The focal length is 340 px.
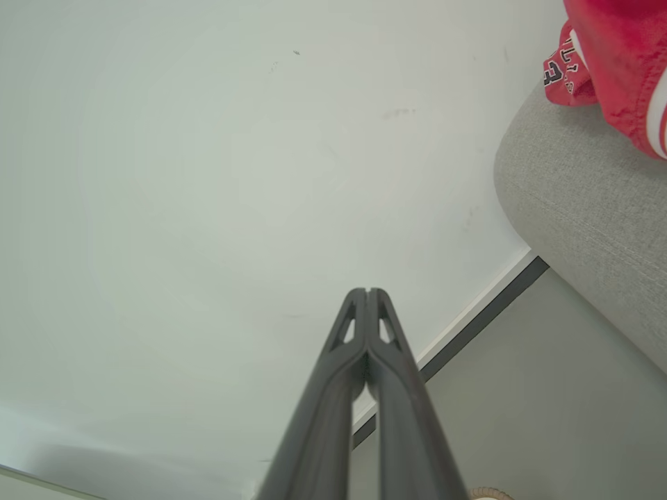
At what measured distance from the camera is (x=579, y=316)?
54.4cm

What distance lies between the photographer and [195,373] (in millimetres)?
775

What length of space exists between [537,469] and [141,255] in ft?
2.539

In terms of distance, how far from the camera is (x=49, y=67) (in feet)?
1.722

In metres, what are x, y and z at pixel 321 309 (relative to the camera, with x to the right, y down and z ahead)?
(-0.027, 0.124, 0.696)

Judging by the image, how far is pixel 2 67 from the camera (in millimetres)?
524

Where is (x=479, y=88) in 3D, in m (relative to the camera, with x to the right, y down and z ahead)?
(0.225, -0.252, 0.518)

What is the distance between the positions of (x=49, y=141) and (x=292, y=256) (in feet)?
1.361

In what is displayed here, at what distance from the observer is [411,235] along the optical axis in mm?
624

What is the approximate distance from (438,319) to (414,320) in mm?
54

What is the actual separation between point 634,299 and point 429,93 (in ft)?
1.397

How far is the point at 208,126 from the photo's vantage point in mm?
555

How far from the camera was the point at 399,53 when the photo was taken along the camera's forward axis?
50.2 cm

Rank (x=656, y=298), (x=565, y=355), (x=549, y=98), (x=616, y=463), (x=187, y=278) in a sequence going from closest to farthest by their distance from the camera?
(x=656, y=298) < (x=549, y=98) < (x=616, y=463) < (x=565, y=355) < (x=187, y=278)

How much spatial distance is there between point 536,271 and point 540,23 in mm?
427

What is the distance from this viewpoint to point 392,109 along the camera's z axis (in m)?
0.535

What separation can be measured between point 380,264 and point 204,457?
0.746 meters

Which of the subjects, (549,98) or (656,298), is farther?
(549,98)

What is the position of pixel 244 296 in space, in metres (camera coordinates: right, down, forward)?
(-0.178, 0.093, 0.685)

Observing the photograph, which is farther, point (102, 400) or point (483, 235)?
point (102, 400)

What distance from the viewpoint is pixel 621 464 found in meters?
0.374

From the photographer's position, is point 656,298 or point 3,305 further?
point 3,305

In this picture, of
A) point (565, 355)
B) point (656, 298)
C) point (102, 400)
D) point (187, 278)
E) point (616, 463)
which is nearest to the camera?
point (656, 298)
